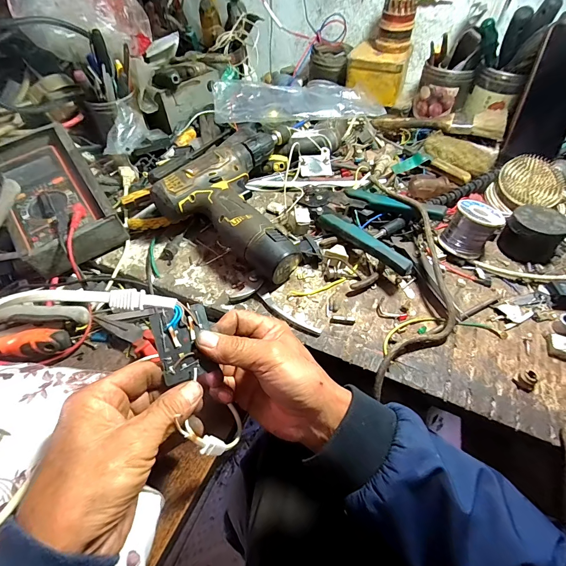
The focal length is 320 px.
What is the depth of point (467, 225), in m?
0.35
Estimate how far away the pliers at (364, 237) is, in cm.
39.5
